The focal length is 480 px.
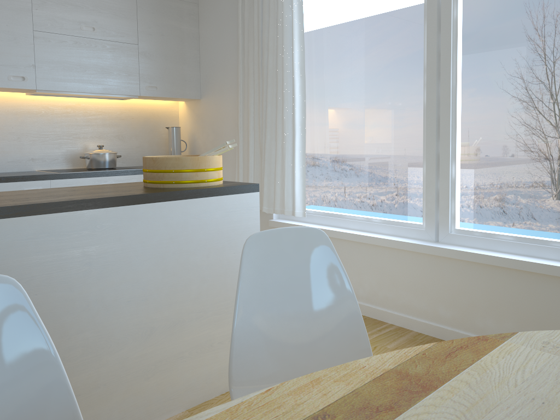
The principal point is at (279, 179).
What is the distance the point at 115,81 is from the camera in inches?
152

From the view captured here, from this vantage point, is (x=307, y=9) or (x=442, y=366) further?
(x=307, y=9)

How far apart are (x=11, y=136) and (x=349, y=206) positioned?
2628 mm

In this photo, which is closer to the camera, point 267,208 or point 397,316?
point 397,316

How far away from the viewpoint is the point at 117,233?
1.84 m

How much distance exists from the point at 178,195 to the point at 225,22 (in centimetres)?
250

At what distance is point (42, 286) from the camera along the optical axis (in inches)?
65.4

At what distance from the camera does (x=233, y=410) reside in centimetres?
75

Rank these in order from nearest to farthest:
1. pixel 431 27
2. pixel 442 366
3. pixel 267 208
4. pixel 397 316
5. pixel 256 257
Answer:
pixel 442 366
pixel 256 257
pixel 431 27
pixel 397 316
pixel 267 208

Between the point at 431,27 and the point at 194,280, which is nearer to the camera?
the point at 194,280

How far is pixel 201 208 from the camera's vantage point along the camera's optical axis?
2.09 m

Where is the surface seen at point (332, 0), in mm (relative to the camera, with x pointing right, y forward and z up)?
(365, 3345, 1235)

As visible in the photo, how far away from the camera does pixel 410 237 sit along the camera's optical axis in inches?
117

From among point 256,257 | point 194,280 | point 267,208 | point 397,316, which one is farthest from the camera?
point 267,208

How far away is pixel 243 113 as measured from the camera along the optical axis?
3.89 meters

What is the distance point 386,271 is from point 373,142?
32.8 inches

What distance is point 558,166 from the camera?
2.38 meters

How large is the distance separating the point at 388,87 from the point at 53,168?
2725mm

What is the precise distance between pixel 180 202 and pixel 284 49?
182 cm

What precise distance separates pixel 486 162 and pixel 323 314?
167 centimetres

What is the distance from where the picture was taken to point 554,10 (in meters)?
2.34

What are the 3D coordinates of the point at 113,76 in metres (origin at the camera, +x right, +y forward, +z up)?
(-1.33, 3.85, 0.82)

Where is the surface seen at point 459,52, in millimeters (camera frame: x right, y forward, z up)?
(1004, 2705, 708)
